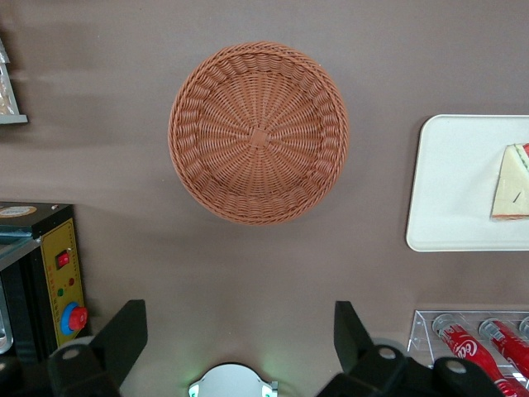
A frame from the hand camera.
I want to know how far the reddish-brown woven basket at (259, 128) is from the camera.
0.557 m

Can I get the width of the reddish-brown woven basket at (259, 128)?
0.287 m

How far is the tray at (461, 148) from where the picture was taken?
0.590 m

